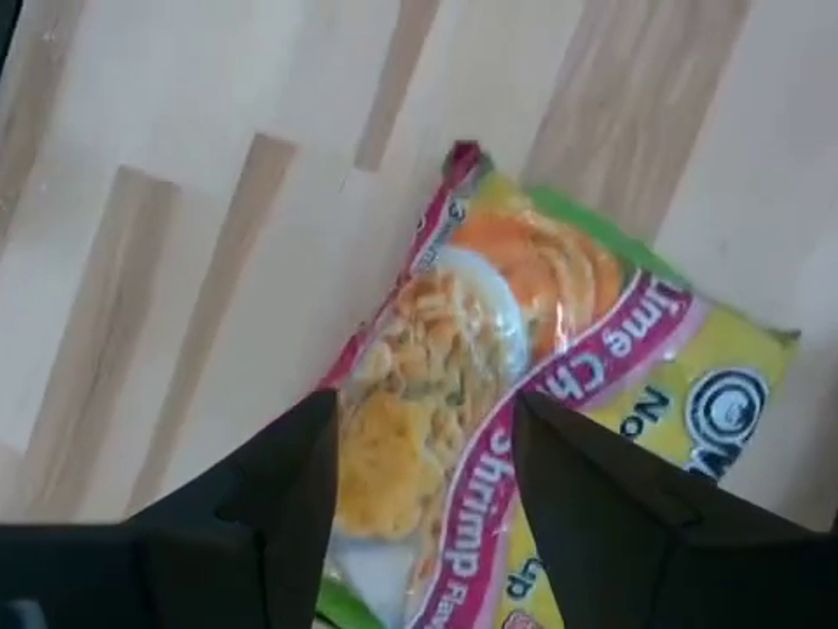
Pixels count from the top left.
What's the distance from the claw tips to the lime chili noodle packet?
About 0.046 m
